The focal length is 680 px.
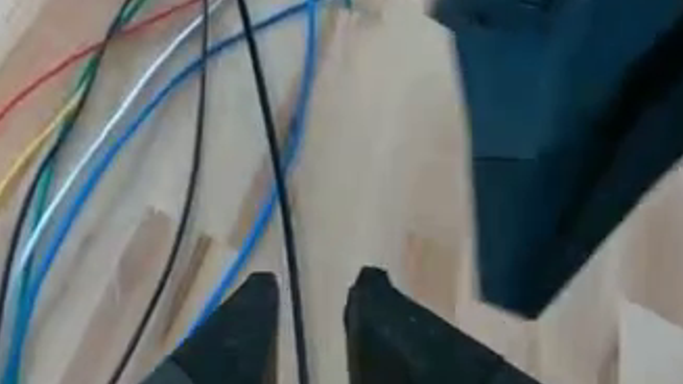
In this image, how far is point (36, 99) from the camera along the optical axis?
245 mm

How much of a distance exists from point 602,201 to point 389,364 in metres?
0.10

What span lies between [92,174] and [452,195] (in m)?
0.17

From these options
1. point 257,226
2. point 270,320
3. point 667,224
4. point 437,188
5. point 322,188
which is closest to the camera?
point 270,320

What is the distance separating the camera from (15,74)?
24.6 centimetres

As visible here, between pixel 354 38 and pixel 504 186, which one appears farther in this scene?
pixel 354 38

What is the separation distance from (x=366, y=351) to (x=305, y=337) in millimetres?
173

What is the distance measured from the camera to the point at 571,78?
15.5cm

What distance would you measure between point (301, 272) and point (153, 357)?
7.0 centimetres

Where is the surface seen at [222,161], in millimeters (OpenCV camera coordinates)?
(-49, -12, 274)

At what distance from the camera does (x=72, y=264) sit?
0.740 ft

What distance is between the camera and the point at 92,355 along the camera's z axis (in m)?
0.22

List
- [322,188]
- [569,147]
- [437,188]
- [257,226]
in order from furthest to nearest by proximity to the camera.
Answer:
[437,188] > [322,188] > [257,226] > [569,147]

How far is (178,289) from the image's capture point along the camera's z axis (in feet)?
0.79

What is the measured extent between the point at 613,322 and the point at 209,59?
0.741 feet

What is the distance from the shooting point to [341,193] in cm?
29.7

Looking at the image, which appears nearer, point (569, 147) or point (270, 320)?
point (270, 320)

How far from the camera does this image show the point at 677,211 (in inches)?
15.93

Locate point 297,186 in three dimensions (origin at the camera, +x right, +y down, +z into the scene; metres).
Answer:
(-0.019, -0.002, 0.287)

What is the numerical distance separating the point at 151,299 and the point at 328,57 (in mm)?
153

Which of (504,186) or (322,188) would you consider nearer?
(504,186)

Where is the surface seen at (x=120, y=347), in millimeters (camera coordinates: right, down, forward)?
(-75, 53, 222)

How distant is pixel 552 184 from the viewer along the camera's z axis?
6.35 inches
